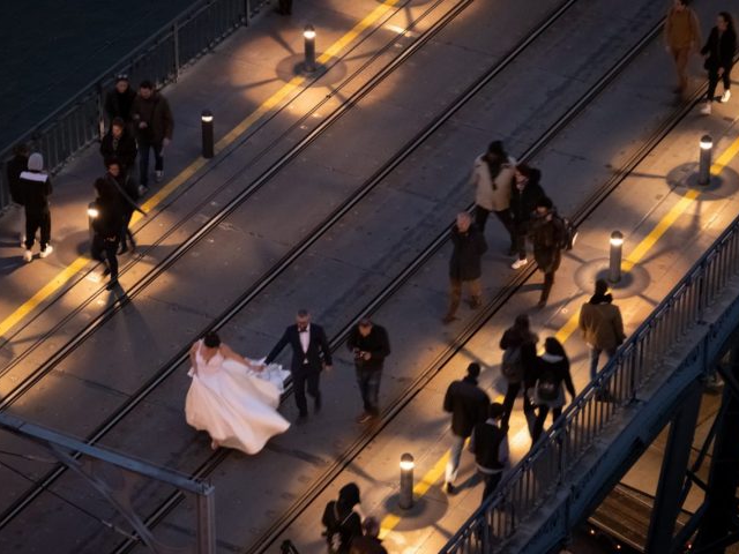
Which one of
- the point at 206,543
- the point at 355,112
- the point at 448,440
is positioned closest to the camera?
the point at 206,543

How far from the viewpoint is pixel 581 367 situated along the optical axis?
3149 centimetres

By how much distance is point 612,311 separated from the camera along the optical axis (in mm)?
30175

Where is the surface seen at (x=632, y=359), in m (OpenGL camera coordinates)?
(3.10, -0.97, -29.82)

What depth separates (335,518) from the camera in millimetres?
27389

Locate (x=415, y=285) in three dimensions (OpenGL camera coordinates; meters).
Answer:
(0.60, -0.11, -33.35)

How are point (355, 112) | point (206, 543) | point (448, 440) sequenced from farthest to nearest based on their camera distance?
point (355, 112), point (448, 440), point (206, 543)

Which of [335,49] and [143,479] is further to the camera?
[335,49]

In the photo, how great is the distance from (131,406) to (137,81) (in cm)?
840

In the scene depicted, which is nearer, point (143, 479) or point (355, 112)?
point (143, 479)

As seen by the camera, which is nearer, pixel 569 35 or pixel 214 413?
pixel 214 413

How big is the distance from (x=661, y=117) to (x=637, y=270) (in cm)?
411

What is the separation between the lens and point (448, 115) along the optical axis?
36914mm

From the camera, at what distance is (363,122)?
121 feet

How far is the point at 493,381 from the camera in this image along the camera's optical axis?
31.4 meters

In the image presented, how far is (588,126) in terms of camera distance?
36.6 metres

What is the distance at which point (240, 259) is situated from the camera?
33.9 m

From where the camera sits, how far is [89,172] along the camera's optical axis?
3573 centimetres

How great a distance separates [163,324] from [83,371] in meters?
1.33

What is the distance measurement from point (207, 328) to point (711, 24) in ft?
35.2

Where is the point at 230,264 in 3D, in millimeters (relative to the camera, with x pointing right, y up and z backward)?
(-1858, 162, -33739)

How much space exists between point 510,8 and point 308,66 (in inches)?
147

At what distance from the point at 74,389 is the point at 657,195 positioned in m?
8.77
